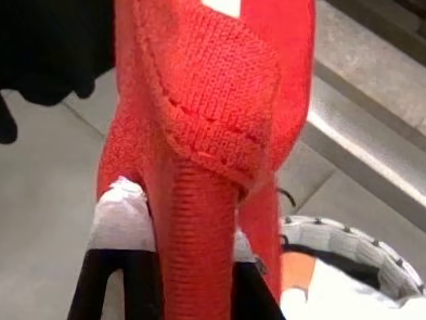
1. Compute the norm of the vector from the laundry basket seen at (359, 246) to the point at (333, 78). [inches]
~11.6 inches
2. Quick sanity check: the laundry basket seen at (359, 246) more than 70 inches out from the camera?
No
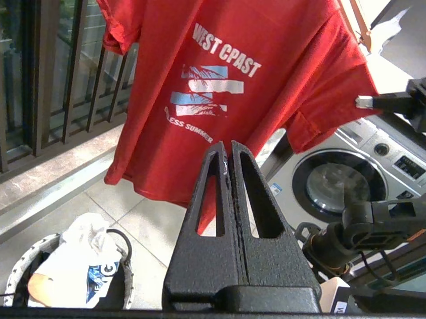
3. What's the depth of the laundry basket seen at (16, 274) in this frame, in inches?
~29.5 inches
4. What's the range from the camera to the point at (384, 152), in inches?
~53.7 inches
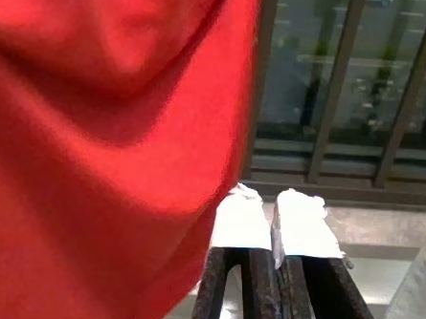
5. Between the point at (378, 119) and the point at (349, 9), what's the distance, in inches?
~8.7 inches
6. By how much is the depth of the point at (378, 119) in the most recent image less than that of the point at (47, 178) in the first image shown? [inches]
9.7 inches
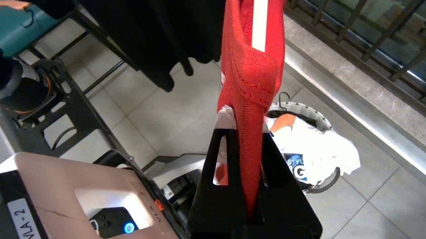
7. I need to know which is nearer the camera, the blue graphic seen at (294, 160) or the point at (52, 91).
The point at (52, 91)
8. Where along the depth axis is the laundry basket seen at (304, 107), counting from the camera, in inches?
~33.8 inches
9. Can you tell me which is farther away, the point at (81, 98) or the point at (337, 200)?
The point at (337, 200)
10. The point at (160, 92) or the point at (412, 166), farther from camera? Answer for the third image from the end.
The point at (412, 166)
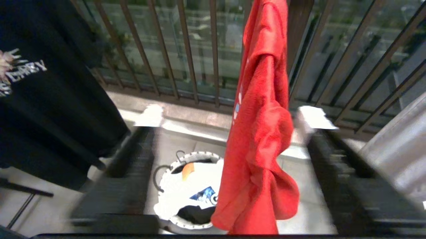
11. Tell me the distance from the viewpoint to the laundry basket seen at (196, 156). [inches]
~42.7 inches
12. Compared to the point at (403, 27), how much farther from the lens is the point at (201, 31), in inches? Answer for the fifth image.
~9.6 inches
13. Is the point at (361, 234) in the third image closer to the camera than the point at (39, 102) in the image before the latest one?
No
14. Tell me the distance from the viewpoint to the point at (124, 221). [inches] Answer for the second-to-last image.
~15.7 inches
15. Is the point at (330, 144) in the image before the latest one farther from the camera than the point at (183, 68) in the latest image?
No
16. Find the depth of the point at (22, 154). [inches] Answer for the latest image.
~25.7 inches
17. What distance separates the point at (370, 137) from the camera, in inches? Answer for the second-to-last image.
~40.1 inches
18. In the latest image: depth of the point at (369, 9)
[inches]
~25.9 inches
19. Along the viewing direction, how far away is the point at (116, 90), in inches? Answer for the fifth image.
~58.6 inches
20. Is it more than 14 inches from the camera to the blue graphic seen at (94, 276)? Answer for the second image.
Yes
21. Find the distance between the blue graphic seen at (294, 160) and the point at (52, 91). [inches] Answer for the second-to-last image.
~28.3 inches
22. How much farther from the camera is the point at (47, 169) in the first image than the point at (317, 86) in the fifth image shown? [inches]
15.3 inches
